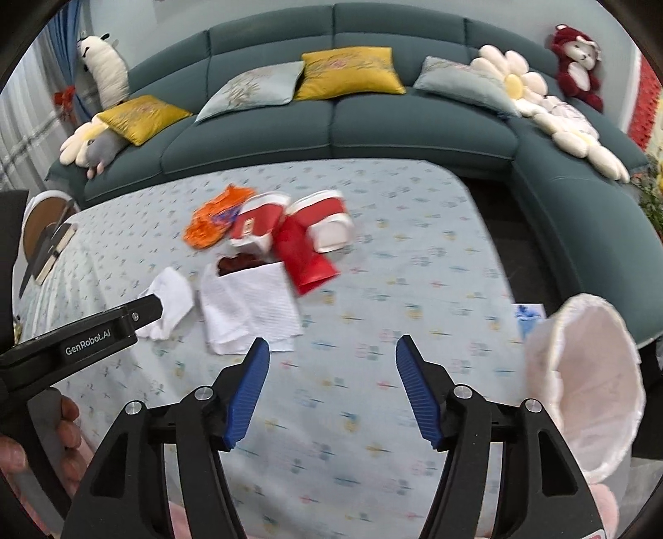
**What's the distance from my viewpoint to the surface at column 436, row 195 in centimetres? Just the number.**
37.9

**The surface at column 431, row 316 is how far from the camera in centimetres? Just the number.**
26.2

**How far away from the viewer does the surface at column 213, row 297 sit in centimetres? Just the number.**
26.7

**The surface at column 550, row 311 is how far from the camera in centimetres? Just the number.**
67.7

